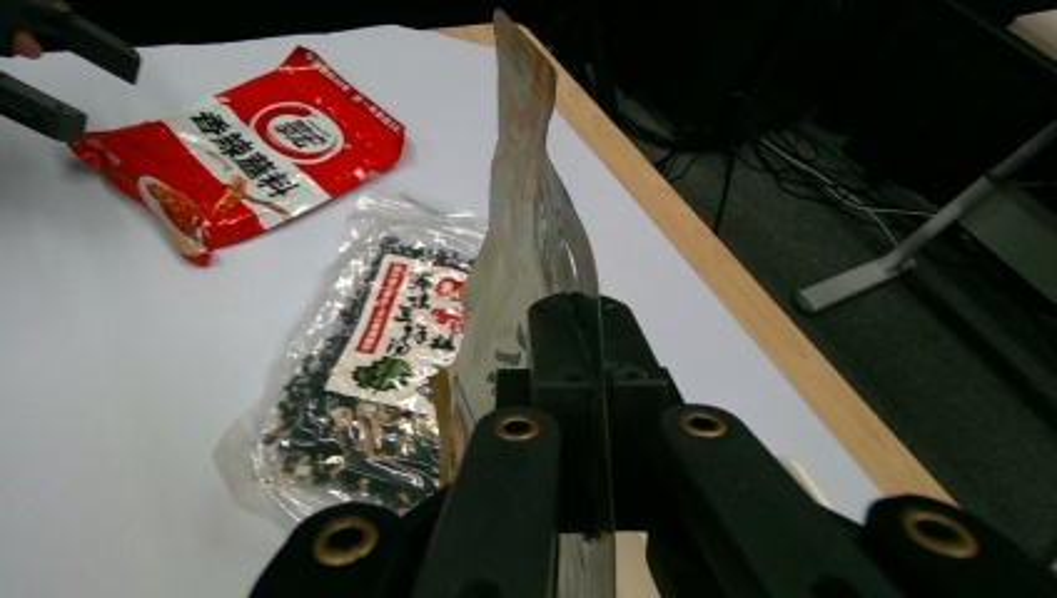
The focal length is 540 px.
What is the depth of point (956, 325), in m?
1.575
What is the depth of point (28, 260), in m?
0.356
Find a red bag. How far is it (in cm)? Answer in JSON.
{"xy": [230, 168], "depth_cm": 42.2}
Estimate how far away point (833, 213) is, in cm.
175.8
